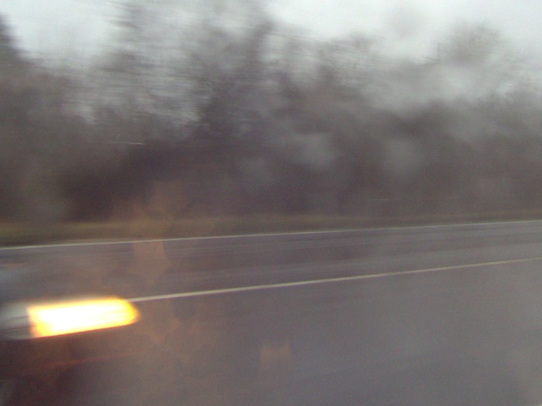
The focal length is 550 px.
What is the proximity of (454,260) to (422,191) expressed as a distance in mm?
17354

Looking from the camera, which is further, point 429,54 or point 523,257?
point 429,54

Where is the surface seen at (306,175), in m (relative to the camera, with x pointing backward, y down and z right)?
(-21.57, -1.03, 1.37)

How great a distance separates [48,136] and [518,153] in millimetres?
21624

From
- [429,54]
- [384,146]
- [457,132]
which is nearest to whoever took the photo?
[457,132]

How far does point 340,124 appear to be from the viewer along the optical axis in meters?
21.9

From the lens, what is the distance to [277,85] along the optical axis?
20933 mm

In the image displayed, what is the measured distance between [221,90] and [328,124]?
4.38 metres

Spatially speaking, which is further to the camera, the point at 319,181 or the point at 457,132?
the point at 457,132

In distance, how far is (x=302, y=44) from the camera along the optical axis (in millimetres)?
20072

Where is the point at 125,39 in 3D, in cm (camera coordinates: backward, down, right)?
(-2371, -701, -648)

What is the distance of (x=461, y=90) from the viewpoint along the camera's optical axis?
3453 cm

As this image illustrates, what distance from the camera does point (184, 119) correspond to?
21789 mm

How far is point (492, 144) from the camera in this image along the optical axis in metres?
27.0

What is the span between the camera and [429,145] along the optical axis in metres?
28.3

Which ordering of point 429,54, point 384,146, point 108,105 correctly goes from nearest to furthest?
point 108,105 → point 384,146 → point 429,54

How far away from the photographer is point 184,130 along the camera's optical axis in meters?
18.3

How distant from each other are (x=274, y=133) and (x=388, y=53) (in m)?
8.50

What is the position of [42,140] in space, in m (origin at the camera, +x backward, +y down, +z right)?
(-15.89, -1.79, -6.79)

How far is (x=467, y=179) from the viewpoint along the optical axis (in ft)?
89.7

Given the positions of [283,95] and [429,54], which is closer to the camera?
[283,95]

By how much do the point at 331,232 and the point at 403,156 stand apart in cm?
2216

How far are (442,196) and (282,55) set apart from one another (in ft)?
33.0
